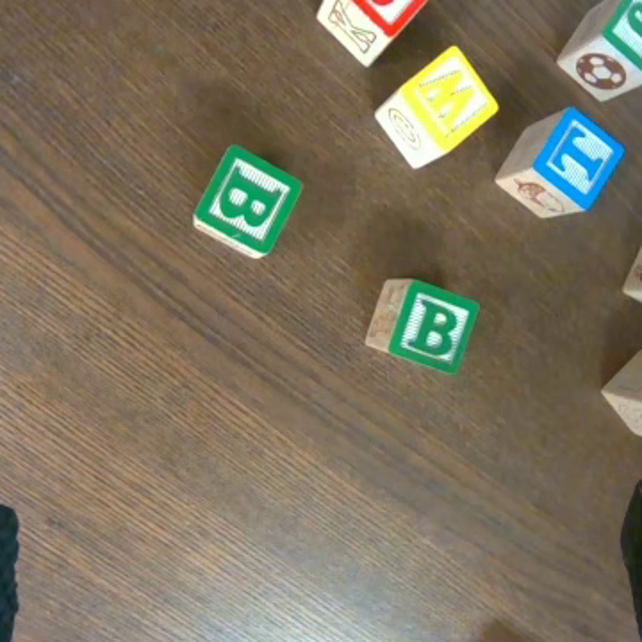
| the block at pixel (441, 106) width (real) | 1.5 in |
